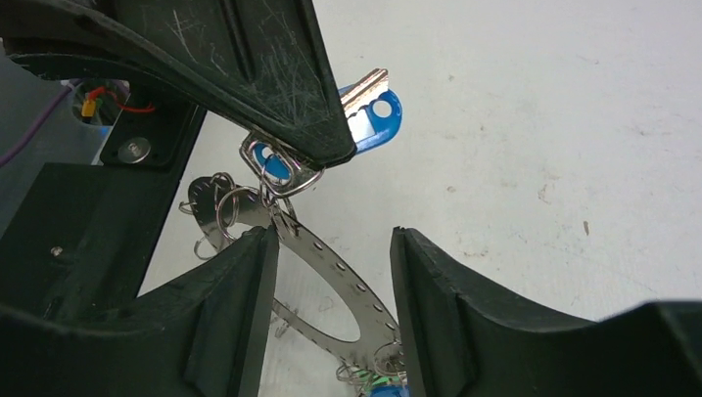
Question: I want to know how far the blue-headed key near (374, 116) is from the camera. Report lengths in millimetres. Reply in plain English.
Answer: The distance between the lens and the blue-headed key near (374, 116) is 135 millimetres.

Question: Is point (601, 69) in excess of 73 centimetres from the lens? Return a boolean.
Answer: False

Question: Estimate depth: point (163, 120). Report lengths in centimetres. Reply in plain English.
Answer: Point (163, 120) lies at roughly 40.6 centimetres from the camera.

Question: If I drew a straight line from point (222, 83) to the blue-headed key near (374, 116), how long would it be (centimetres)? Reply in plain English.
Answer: The Euclidean distance from point (222, 83) to the blue-headed key near (374, 116) measures 4.7 centimetres.

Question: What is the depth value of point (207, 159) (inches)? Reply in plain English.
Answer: Point (207, 159) lies at roughly 15.4 inches from the camera.

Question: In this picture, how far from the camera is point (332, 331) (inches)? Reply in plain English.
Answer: Point (332, 331) appears at a camera distance of 12.1 inches.

